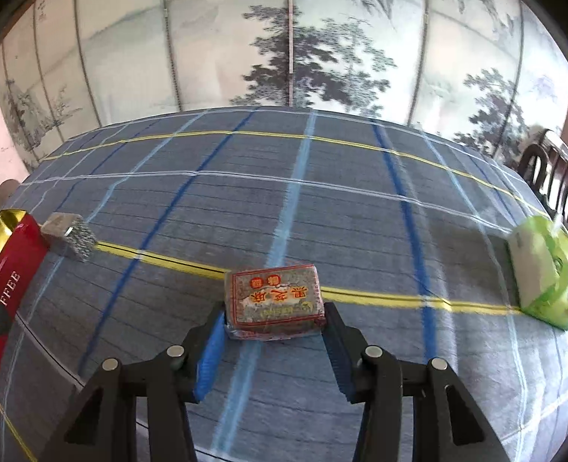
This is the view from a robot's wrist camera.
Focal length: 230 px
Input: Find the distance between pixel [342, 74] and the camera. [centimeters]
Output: 67.1 centimeters
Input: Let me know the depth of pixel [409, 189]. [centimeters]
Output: 21.4 centimeters
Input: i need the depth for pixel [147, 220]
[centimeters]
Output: 17.7 centimeters
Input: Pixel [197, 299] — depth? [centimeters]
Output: 12.9 centimeters
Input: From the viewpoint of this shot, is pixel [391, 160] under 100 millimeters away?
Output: no
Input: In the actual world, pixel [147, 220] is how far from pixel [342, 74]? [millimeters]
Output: 815 millimeters
